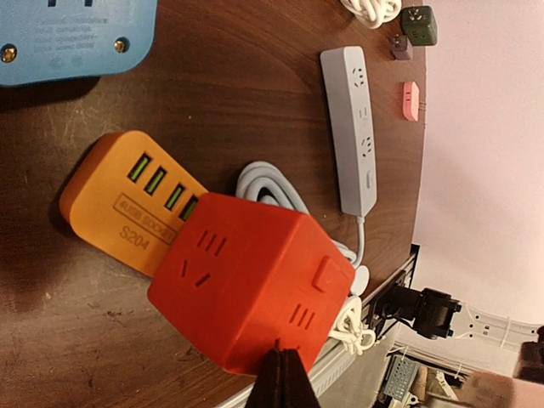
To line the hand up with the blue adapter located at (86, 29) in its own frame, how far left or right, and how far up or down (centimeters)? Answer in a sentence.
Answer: The in-plane displacement from the gripper axis to the blue adapter located at (86, 29) amounts to 6.4 cm to the left and 11.4 cm up.
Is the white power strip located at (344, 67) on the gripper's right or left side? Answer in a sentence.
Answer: Relative to the end effector, the white power strip located at (344, 67) falls on the right.
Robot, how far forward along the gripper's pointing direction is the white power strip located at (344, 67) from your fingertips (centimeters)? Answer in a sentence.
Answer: Moving straight along its axis, the tool tip reaches the level of the white power strip located at (344, 67) after 19.1 cm.
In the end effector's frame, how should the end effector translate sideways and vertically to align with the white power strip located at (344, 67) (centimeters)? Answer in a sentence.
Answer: The alignment correction needed for the white power strip located at (344, 67) in the gripper's frame is 5.3 cm to the right and 10.9 cm up.
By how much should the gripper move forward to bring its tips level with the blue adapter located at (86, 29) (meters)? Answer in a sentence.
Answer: The gripper's remaining advance to be level with the blue adapter located at (86, 29) is 0.020 m.
